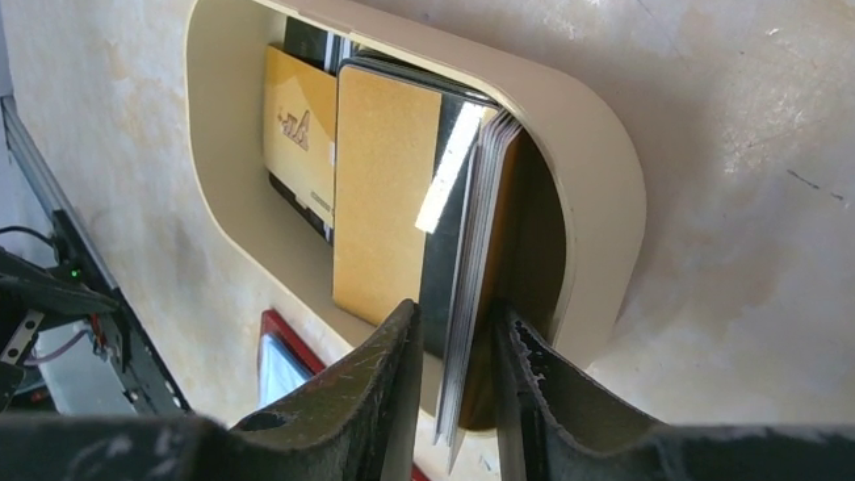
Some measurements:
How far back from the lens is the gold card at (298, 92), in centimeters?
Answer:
22.2 cm
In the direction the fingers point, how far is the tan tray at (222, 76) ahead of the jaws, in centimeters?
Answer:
12.0 cm
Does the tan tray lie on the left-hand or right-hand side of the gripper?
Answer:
Left
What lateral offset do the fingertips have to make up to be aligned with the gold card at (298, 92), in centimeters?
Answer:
6.4 cm to the left
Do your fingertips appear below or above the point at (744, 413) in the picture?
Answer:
Above
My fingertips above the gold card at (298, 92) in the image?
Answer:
No
